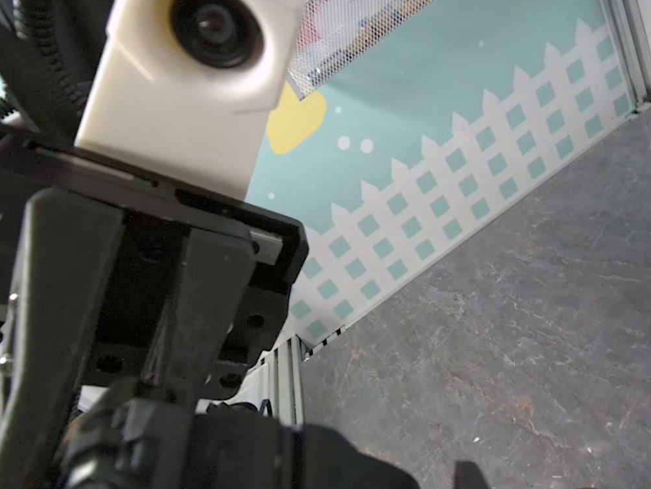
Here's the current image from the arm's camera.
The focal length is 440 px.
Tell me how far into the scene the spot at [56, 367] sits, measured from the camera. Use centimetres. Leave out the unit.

9.8

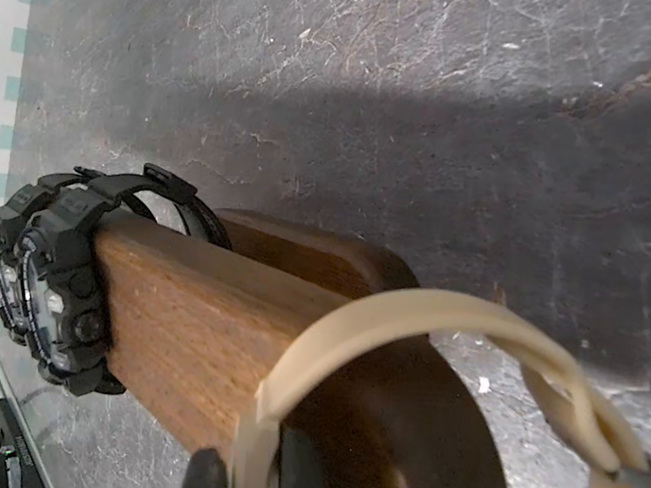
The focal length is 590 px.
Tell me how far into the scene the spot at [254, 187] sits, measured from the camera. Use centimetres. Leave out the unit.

27.5

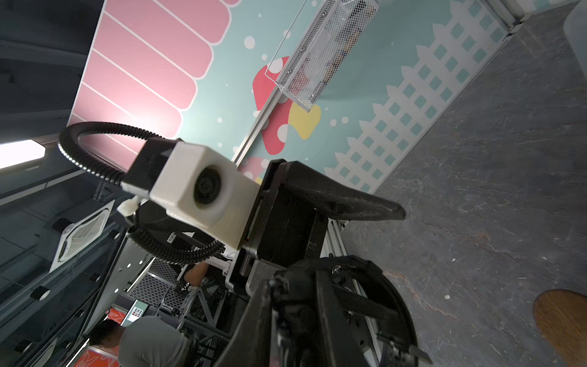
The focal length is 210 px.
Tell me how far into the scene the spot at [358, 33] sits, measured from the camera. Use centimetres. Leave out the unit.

45.9

